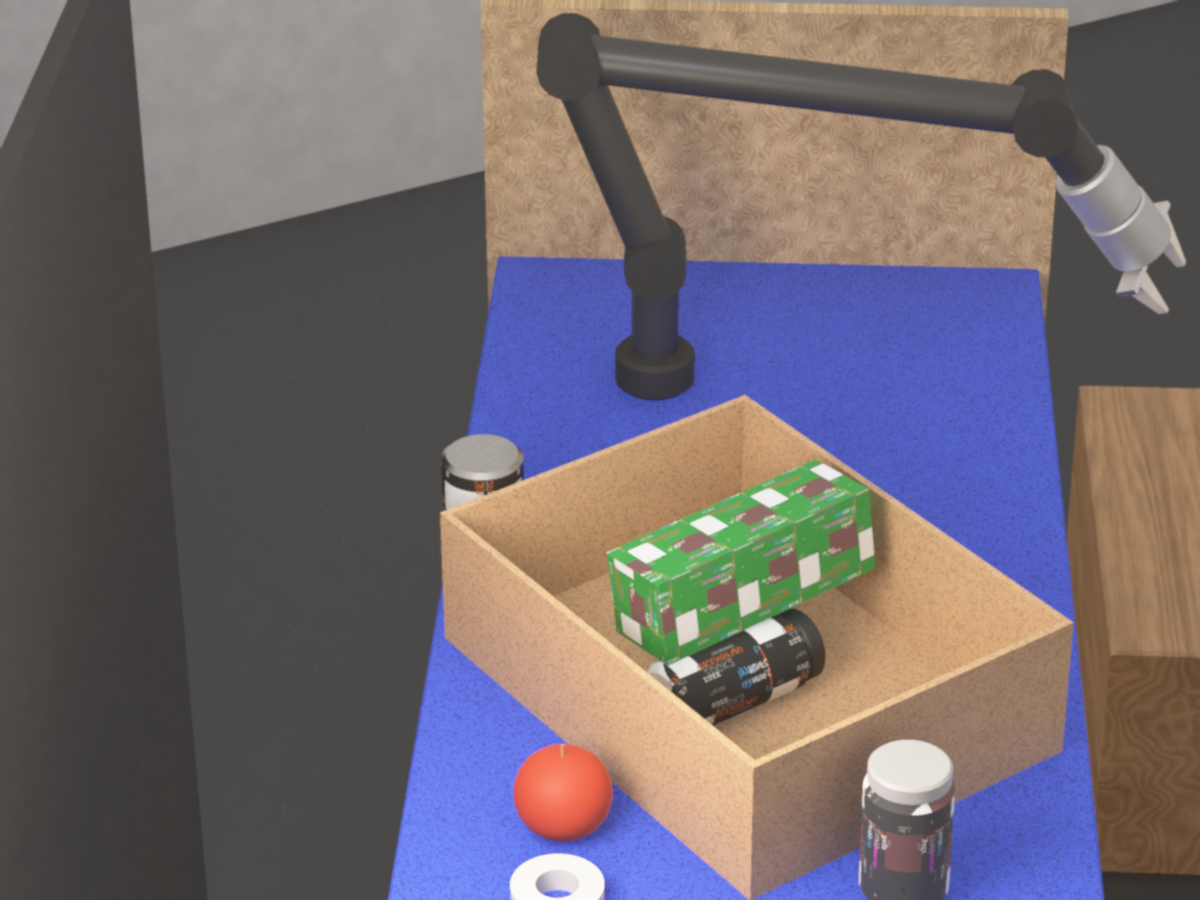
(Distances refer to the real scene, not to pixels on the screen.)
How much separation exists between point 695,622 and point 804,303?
660 mm

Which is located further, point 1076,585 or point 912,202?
point 1076,585

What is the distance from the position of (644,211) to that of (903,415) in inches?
11.64

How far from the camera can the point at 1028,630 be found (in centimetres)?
256.4

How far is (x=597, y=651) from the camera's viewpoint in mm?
2513

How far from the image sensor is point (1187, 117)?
18.252ft

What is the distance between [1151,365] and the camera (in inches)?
192.87

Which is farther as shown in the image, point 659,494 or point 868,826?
point 659,494

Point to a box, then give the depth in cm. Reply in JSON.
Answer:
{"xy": [741, 561], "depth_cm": 258.2}

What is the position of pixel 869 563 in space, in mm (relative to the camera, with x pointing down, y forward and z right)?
(89, 2661, 211)

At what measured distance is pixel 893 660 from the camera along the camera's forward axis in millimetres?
2684

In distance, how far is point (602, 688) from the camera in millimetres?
2525

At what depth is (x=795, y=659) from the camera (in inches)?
102.81

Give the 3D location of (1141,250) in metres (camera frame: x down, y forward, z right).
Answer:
(-0.172, 2.926, 0.466)

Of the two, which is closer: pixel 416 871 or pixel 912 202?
pixel 416 871

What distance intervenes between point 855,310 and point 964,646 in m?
0.59

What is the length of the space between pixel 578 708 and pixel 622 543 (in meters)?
0.25

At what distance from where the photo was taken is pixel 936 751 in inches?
94.62
